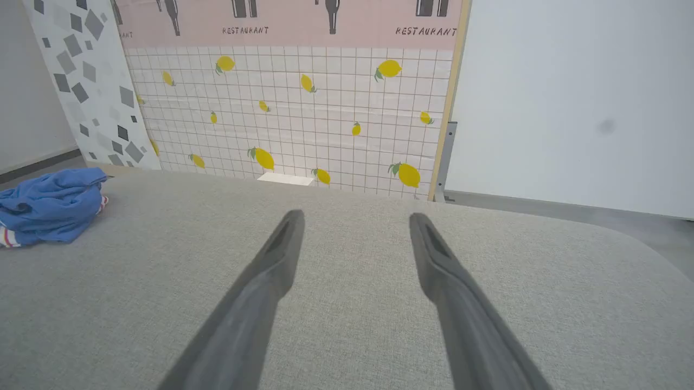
From where the camera stands, is the point at x=531, y=99 or the point at x=563, y=351 closer?
The point at x=563, y=351 is closest.

Is the point at x=353, y=338 or is the point at x=546, y=208 the farther one from the camera?
The point at x=546, y=208 is the farther one.

Which is the far one, the point at x=465, y=114 or the point at x=162, y=214?
It's the point at x=465, y=114.

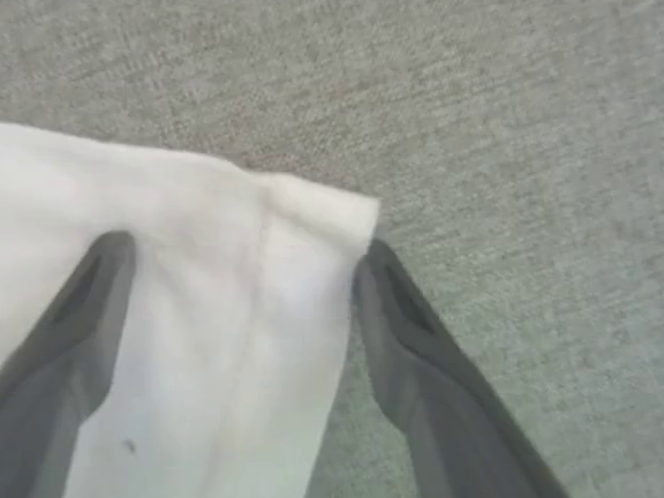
From where the camera stands, is the point at x=451, y=438 or the point at x=37, y=77 closer?
The point at x=451, y=438 is closest.

Is the point at x=34, y=221 or is the point at x=508, y=482 the farther one from the camera?
The point at x=34, y=221 is the farther one.

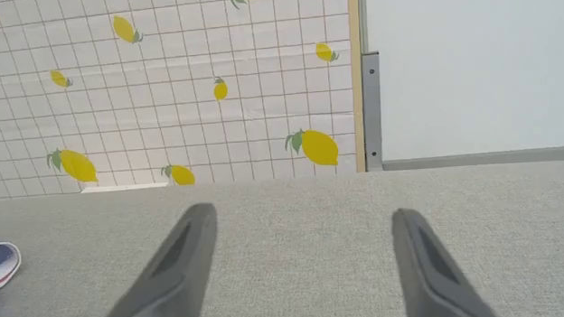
From where the camera stands, is the point at x=333, y=303 or the point at x=70, y=189 closer?
The point at x=333, y=303 is closest.

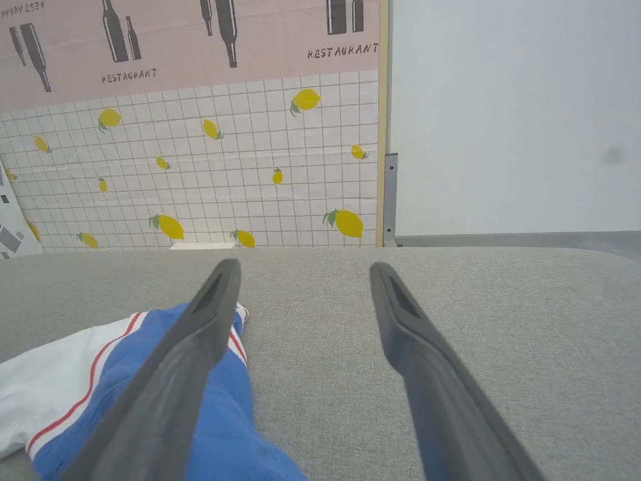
From where the camera stands, is the point at x=524, y=299 or the point at x=76, y=395 closer?
The point at x=76, y=395 is closest.

